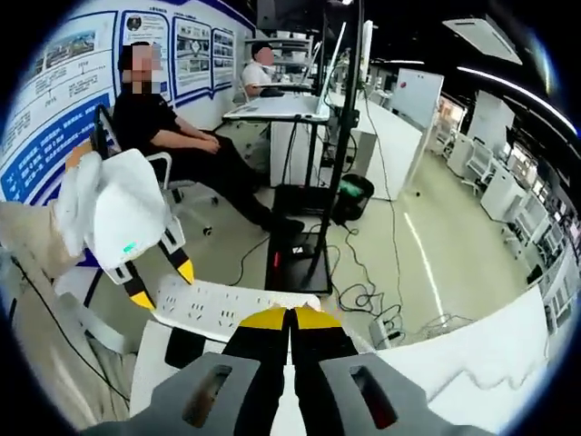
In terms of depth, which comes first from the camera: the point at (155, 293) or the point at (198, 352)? the point at (198, 352)
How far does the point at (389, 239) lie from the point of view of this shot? roughly 1.34m
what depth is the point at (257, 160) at roughly 2.09m
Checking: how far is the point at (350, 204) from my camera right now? roughly 1.37m
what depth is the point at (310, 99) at roughly 0.58m
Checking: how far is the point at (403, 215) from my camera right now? roughly 1.55m
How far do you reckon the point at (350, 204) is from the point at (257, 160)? roughly 1.24m
